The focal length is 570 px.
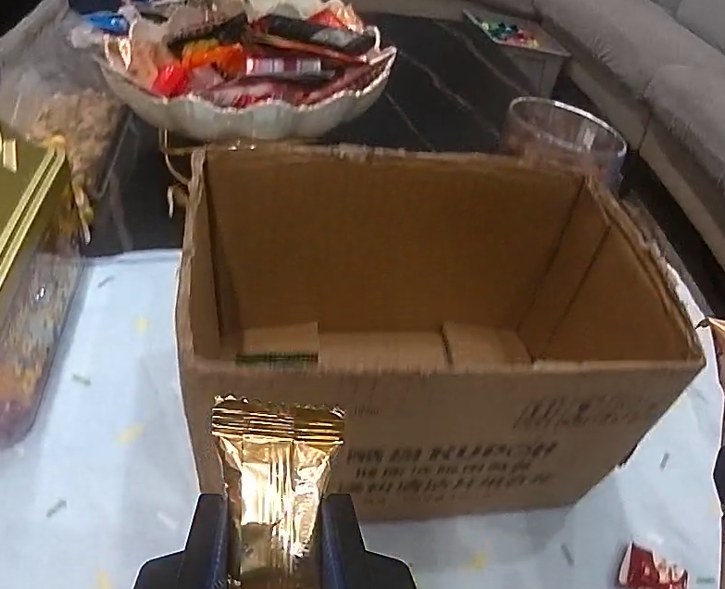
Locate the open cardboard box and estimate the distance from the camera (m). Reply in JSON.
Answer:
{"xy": [427, 450], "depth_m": 0.244}

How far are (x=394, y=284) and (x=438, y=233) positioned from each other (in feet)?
0.157

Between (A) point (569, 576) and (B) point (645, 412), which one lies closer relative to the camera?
(B) point (645, 412)

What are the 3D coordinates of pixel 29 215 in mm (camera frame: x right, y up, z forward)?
(-206, 56, 313)

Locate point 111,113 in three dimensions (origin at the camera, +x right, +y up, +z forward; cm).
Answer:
(-27.2, 21.2, 57.5)

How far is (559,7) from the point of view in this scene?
5.064 ft

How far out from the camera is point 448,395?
214 mm

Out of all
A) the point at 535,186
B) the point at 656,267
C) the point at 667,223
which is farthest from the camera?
the point at 667,223

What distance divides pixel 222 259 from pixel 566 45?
1.617 m

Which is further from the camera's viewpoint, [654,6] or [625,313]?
[654,6]

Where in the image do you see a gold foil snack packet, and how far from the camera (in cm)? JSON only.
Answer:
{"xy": [274, 478], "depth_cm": 11.5}

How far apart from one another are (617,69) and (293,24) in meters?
1.096

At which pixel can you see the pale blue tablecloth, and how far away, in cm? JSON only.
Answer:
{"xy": [1, 532], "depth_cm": 26.1}

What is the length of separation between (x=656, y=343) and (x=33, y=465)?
0.365 meters

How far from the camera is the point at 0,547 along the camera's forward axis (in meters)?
0.255

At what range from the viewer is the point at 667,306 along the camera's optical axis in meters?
0.260

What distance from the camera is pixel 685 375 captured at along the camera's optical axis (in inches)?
9.00

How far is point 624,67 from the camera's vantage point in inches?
49.94

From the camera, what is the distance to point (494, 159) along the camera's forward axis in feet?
1.029

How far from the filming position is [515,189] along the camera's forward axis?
1.072 ft

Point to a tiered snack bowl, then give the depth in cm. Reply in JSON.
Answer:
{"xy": [242, 99], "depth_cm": 45.7}
